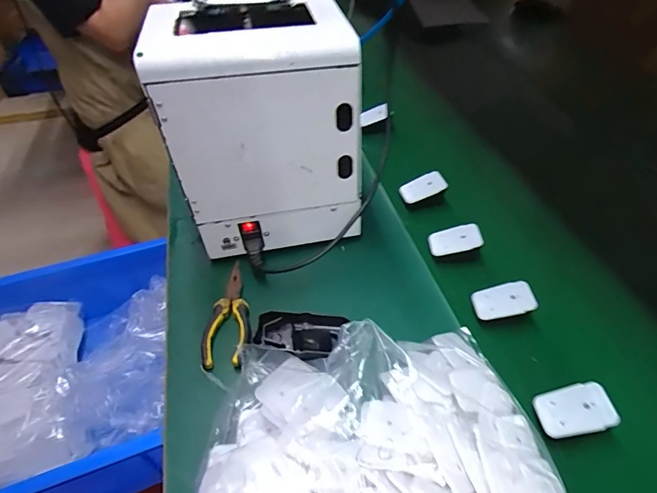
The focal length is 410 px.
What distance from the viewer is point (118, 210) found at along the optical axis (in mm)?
1426

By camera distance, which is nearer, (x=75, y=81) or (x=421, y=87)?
(x=75, y=81)

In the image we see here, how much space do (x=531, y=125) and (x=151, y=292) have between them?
1.595 m

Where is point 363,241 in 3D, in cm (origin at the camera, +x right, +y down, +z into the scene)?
(5.3, -0.7, 60.1)

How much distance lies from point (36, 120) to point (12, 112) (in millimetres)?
134

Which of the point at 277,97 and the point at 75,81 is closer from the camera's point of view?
the point at 277,97

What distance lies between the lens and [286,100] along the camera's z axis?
446mm

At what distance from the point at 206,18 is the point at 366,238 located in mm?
331

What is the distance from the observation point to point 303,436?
0.344 meters

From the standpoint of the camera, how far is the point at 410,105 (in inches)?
63.67

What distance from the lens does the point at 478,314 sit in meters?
0.494

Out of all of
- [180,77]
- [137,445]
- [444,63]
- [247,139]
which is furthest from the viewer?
[444,63]

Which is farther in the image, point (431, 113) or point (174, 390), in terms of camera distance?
point (431, 113)

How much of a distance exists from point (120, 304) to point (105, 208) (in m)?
0.763

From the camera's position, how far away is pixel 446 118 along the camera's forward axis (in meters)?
1.753

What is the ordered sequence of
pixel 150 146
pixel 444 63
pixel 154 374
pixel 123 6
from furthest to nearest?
pixel 444 63
pixel 150 146
pixel 123 6
pixel 154 374

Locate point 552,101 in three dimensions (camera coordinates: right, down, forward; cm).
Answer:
(88.1, -56.6, 157.3)

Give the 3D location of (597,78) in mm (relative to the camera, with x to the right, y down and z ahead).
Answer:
(973, -604, 1438)

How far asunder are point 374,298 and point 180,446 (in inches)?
12.41

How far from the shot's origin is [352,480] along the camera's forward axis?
1.094 feet

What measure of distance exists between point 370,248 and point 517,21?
131.2cm

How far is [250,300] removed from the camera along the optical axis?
0.566 metres

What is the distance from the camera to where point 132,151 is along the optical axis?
1.212 meters
